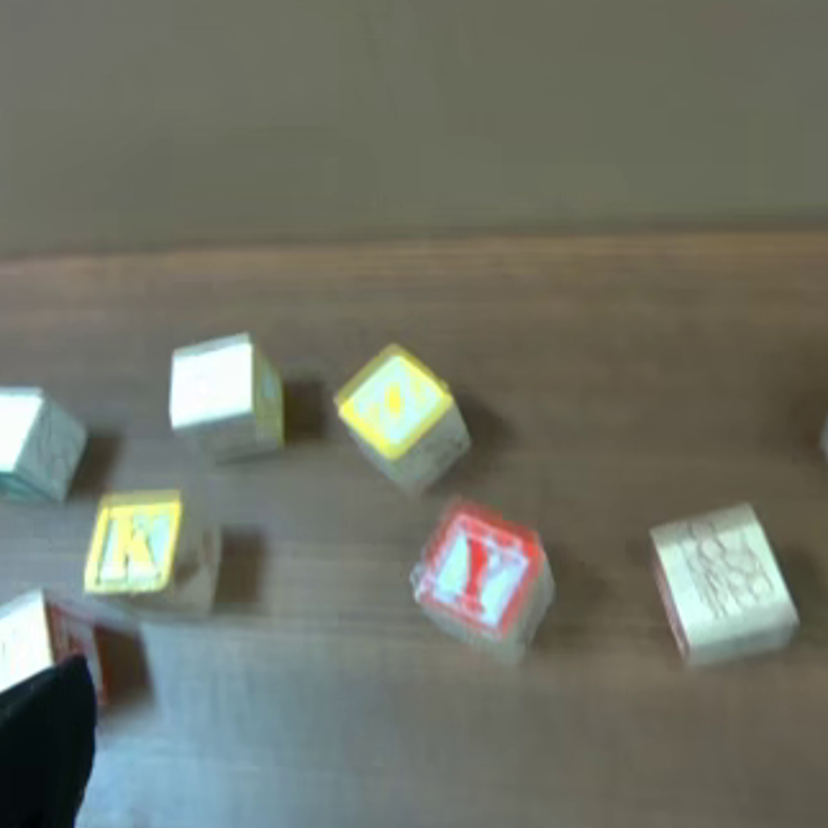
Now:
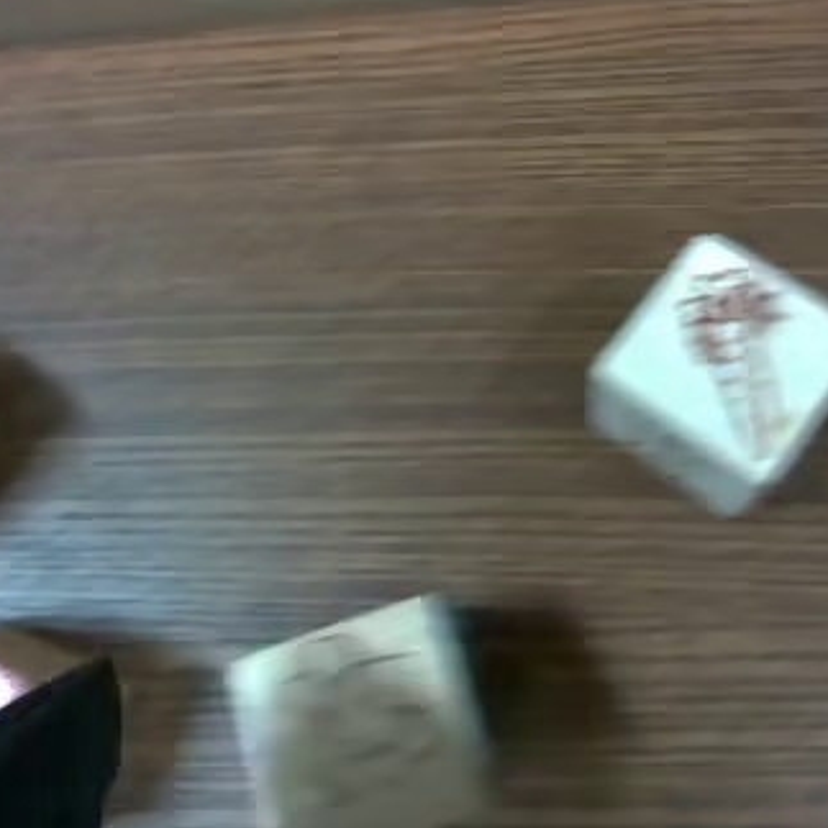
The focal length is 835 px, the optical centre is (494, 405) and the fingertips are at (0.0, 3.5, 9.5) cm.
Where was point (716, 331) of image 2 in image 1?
out of view
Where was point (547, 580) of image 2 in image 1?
[802, 543]
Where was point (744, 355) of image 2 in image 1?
out of view
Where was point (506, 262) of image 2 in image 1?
[767, 370]
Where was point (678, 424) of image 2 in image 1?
out of view
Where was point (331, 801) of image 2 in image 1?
[716, 615]
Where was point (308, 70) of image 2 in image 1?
[646, 262]
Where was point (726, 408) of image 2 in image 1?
out of view
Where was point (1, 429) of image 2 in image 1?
[474, 445]
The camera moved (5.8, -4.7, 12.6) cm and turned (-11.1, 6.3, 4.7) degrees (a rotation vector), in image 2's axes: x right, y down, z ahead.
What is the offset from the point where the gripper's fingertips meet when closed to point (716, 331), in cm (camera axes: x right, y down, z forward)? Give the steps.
Same point in image 1: out of view, so can't triangulate
Depth ≈ 12.6 cm
Right of the camera = (x − centre x) × depth ÷ focal length = (716 − 494) × 12.6 ÷ 835 = 3.3 cm
Down from the camera = (y − centre y) × depth ÷ focal length = (331 − 405) × 12.6 ÷ 835 = -1.1 cm
Offset = (right, down, depth) − fingertips = (3.3, -1.1, 12.6) − (0.0, 3.5, 9.5) = (3.3, -4.6, 3.1) cm
Would the fingertips close on that exact spot? no
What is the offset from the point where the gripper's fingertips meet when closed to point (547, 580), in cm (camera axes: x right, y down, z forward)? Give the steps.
Same point in image 1: (802, 543)
Lens distortion: small
With the camera's turn undone = (802, 543) rotated by (11.1, -6.3, -4.7) degrees = (702, 357)
Shift in y = 357 − 580 = -223 px
Pixels from centre = 357 − 405 = -48 px
Depth = (focal length × move down − pixels from centre × move ahead) ÷ shift = (835 × (-4.7) − (-48) × 12.6) ÷ (-223) = (-3924.5 − (-604.8)) ÷ (-223) = -3319.7 ÷ (-223) = 14.9 cm
Right of the camera = (x − centre x) × depth ÷ focal length = (547 − 494) × 14.9 ÷ 835 = 0.9 cm
Down from the camera = (y − centre y) × depth ÷ focal length = (580 − 405) × 14.9 ÷ 835 = 3.1 cm
Offset = (right, down, depth) − fingertips = (0.9, 3.1, 14.9) − (0.0, 3.5, 9.5) = (0.9, -0.4, 5.4) cm
Would the fingertips close on that exact spot? no
